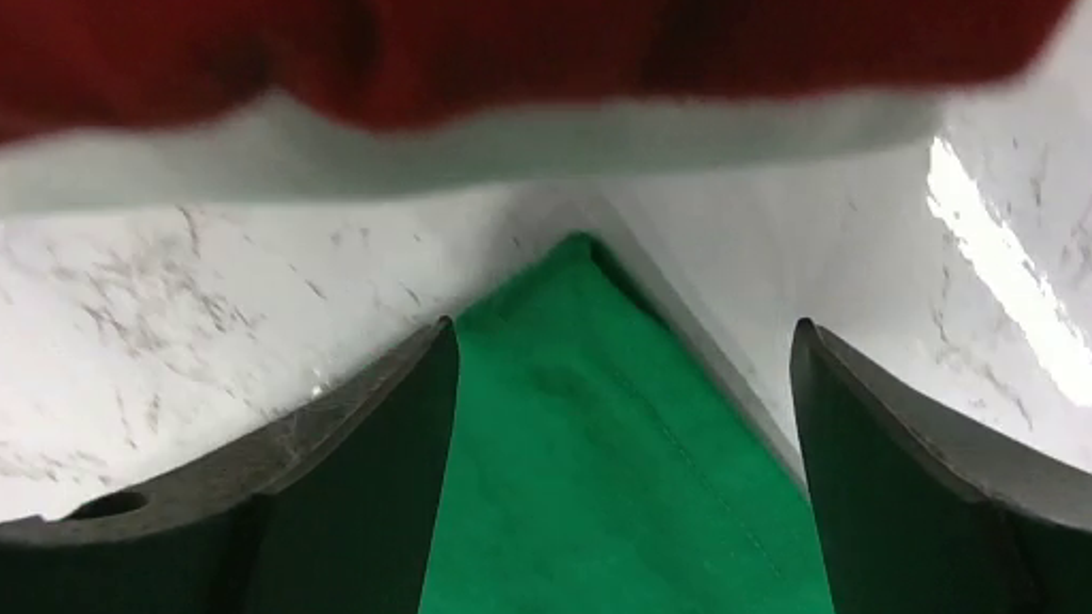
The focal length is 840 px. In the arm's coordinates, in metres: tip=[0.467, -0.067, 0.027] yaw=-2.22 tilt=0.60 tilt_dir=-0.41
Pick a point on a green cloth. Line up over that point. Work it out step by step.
Green cloth: at (628, 574)
Going straight down, the gripper lands at: (631, 320)
Error right in the image ≈ -0.002 m
Error up in the image ≈ -0.060 m
Image right, in the arm's axes = (cos(yaw), sin(yaw)) = (cos(-2.22), sin(-2.22)) = (-0.605, -0.797)
Image up, in the arm's axes = (-sin(yaw), cos(yaw)) = (0.797, -0.605)
Move = error right × image right + error up × image up = -0.002 × (-0.605, -0.797) + (-0.060) × (0.797, -0.605) = (-0.047, 0.038) m
Goal = tip + move = (0.467, -0.067) + (-0.047, 0.038) = (0.420, -0.029) m
Length of the move = √((-0.047)² + 0.038²) = 0.060 m
Lined up to begin with (within 0.02 m)? 0.060 ≥ 0.02, so no
